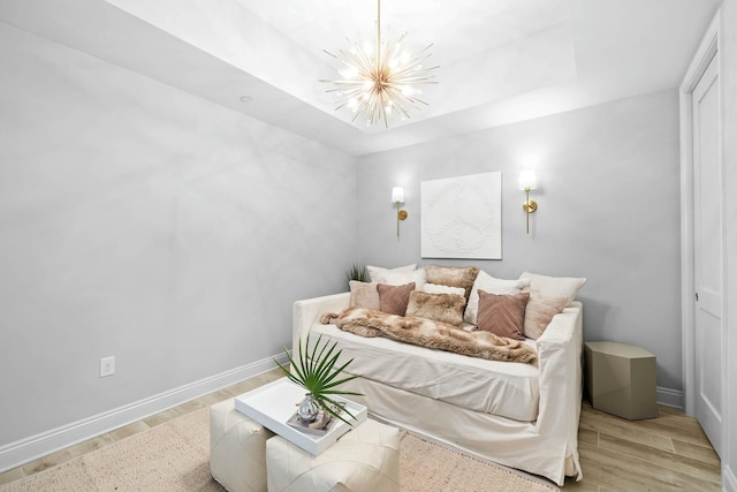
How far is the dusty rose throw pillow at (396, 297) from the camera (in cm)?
292.8
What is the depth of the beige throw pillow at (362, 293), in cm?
304.1
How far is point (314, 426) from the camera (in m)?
1.357
